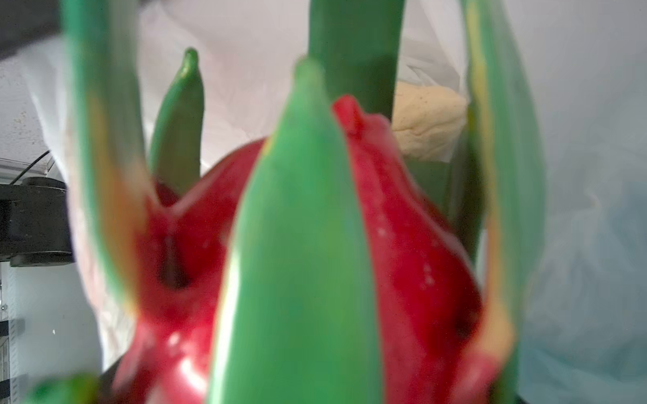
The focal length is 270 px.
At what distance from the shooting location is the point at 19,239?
0.235 meters

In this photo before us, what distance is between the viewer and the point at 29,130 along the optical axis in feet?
1.552

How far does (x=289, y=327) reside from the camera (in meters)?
0.051

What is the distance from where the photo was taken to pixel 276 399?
1.90 inches

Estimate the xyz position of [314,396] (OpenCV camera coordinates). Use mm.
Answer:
(-2, 32, 49)

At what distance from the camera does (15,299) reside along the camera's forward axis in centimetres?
54.9

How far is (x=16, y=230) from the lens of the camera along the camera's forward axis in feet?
0.771

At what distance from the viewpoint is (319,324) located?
52 millimetres

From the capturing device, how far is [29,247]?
239 mm

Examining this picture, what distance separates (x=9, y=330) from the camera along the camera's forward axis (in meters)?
0.539

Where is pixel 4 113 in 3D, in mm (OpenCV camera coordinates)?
(-587, -152, 433)

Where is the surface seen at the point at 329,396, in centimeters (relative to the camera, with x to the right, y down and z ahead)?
(0.1, 3.2, 5.0)
